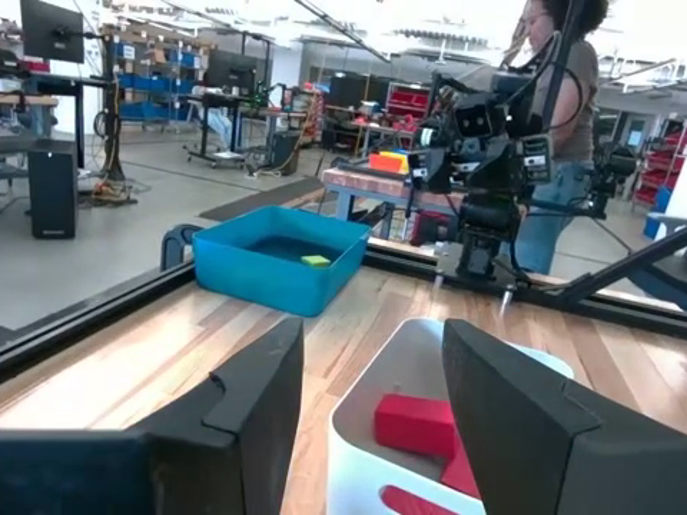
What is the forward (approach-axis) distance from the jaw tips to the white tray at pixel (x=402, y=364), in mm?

approx. 262 millimeters

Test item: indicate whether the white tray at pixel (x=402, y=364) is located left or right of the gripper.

right

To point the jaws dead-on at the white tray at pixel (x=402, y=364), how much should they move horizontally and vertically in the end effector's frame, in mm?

right by 45 millimeters, down by 171 millimeters

